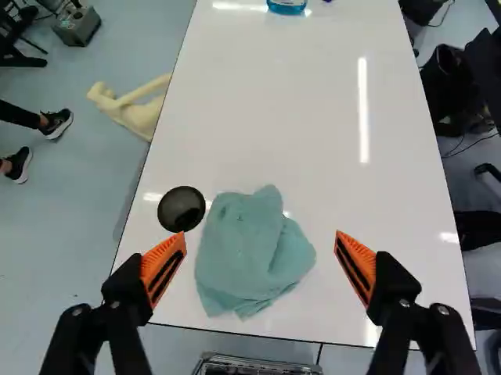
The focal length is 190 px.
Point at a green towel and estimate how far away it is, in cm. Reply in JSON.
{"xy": [254, 255], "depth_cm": 24.2}
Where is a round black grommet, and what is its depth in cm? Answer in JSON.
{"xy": [182, 207], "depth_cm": 33.5}
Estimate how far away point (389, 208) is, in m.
0.342
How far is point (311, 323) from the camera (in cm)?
27.9
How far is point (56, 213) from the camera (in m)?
1.130
